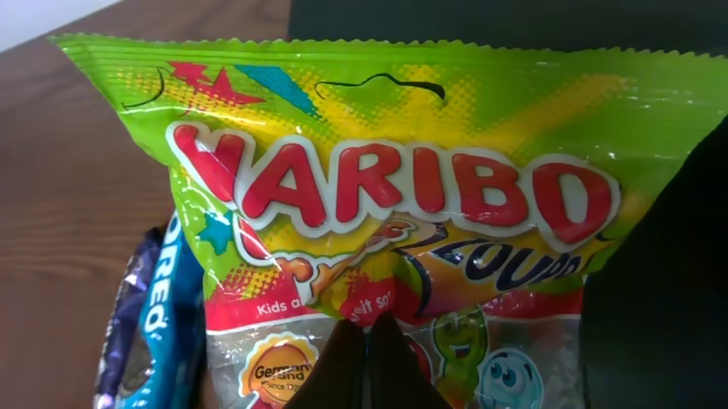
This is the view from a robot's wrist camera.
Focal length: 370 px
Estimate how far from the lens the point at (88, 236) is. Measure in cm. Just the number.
35.6
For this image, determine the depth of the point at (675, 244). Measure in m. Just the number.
0.177
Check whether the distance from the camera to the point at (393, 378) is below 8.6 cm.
yes
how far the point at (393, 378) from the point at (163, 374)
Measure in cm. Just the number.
22.6
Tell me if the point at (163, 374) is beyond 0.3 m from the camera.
no
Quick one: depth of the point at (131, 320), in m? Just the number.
0.269
